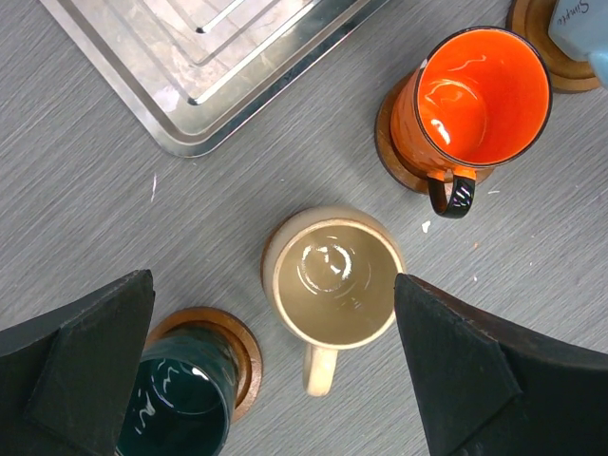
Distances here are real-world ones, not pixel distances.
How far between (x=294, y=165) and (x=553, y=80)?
22.7 cm

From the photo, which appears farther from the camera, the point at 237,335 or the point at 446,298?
the point at 237,335

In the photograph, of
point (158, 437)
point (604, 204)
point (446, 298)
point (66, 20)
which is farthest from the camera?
point (604, 204)

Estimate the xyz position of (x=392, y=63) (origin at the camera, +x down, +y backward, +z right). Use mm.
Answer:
(-142, -359, 76)

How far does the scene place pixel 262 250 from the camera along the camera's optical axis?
14.29 inches

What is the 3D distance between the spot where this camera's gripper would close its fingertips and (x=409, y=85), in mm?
199

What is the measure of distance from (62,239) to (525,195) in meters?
0.413

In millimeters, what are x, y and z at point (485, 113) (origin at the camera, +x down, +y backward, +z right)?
(-94, -346, 149)

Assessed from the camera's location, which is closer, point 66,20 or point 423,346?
point 423,346

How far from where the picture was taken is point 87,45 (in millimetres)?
344

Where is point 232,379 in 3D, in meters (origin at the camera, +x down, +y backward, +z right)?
(0.114, -0.305, -0.054)

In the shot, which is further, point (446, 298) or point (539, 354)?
point (446, 298)

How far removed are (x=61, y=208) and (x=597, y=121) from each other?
477 mm

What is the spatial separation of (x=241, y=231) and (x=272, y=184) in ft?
0.161

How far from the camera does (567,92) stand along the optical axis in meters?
0.360

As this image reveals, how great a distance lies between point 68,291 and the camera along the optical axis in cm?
35.9

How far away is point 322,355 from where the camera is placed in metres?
0.279

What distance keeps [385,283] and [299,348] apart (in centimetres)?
12.3

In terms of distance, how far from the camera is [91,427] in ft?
0.322

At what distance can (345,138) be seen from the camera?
0.361 meters

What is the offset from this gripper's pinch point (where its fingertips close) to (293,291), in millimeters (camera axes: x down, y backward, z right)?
(28, -154, 3)

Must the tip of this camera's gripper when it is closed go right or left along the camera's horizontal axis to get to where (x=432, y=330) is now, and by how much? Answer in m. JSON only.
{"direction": "right", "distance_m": 0.047}

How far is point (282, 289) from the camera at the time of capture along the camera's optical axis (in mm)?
277

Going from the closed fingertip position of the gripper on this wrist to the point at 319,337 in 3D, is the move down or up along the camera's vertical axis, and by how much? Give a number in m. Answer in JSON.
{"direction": "down", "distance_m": 0.055}

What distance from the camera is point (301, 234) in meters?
0.264

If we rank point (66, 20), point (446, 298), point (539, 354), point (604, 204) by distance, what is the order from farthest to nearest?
point (604, 204) → point (66, 20) → point (446, 298) → point (539, 354)

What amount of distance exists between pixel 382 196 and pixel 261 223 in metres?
0.108
